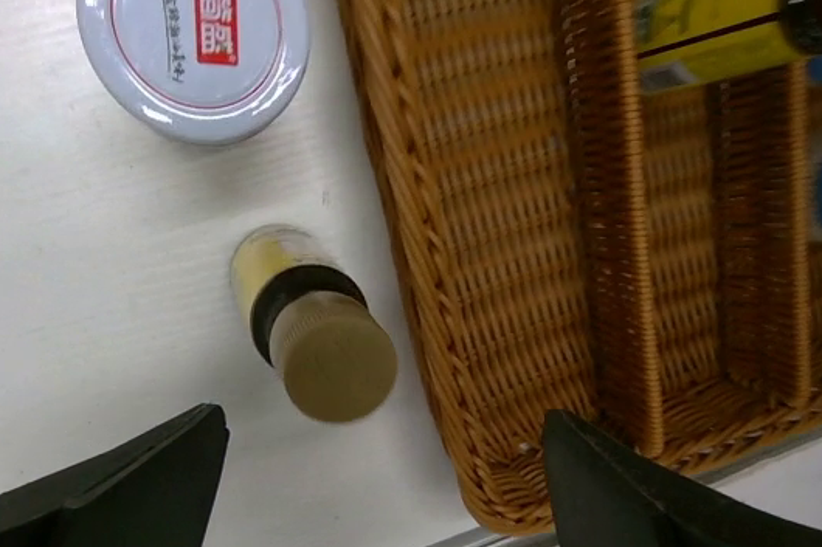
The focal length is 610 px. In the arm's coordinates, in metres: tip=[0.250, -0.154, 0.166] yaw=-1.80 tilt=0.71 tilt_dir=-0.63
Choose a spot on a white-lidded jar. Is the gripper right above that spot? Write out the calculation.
White-lidded jar: at (194, 45)
Where the gripper would land: (379, 419)
Offset right in the picture: about -0.036 m
Offset up in the picture: about 0.094 m
Picture right, in the arm's axes = (cos(yaw), sin(yaw)) = (cos(-1.80), sin(-1.80)) = (-0.227, -0.974)
Picture up, in the arm's axes = (-sin(yaw), cos(yaw)) = (0.974, -0.227)
Move = offset right * picture right + offset up * picture up = -0.036 * (-0.227, -0.974) + 0.094 * (0.974, -0.227) = (0.100, 0.014) m
Goal = tip + move = (0.250, -0.154) + (0.100, 0.014) = (0.350, -0.140) m
Length of the move = sqrt(0.100^2 + 0.014^2) = 0.101 m
Lined up (within 0.02 m)? 0.101 >= 0.02, so no
